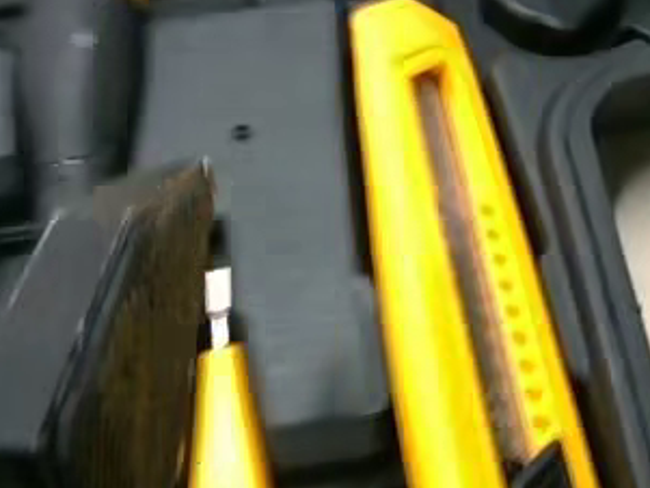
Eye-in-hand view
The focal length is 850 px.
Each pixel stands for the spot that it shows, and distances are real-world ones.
The direct distance between point (x=482, y=26) and point (x=640, y=389) works out to 8.9 centimetres.
In this image, the depth of point (x=590, y=486) is roughly 12.6 centimetres.
The distance between the lens and point (x=640, y=389) is 12.8 centimetres.
Measured from the camera, the farther of point (x=5, y=50) and point (x=348, y=221) is point (x=5, y=50).
Between point (x=178, y=394) and point (x=65, y=441), the more distant from the lens is point (x=178, y=394).
The direct distance between point (x=5, y=50) and point (x=590, y=486) works out to 13.8 centimetres.
The camera sees point (x=482, y=26) at a depth of 18.1 centimetres.
